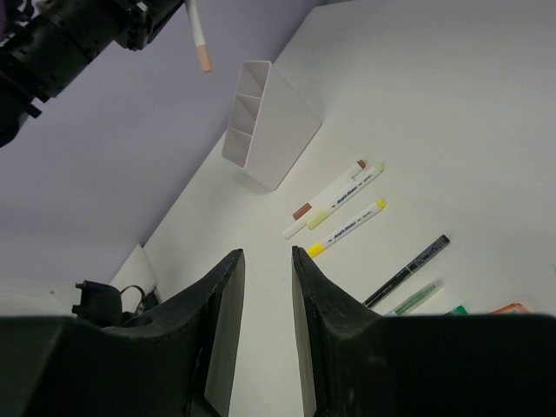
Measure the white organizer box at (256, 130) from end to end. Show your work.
True size ≈ 14.9 cm
Edges: (234, 163), (289, 84)
Apparent size = √((289 - 234)² + (163 - 84)²) = 96 px
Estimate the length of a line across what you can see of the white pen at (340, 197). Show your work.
True size ≈ 12.4 cm
Edges: (307, 225), (381, 164)
Apparent size = √((381 - 307)² + (225 - 164)²) = 96 px
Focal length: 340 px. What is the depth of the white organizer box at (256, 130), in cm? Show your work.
Distance from the camera = focal length · true size / apparent size = 340 · 14.9 / 96 = 52.8 cm
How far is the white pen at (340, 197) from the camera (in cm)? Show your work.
Distance from the camera = focal length · true size / apparent size = 340 · 12.4 / 96 = 43.9 cm
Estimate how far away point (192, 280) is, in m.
0.594
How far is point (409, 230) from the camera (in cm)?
36.4
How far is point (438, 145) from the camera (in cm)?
39.0
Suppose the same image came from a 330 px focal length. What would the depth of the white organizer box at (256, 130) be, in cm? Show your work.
Distance from the camera = focal length · true size / apparent size = 330 · 14.9 / 96 = 51.2 cm
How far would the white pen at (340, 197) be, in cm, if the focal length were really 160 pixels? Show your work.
Distance from the camera = focal length · true size / apparent size = 160 · 12.4 / 96 = 20.7 cm
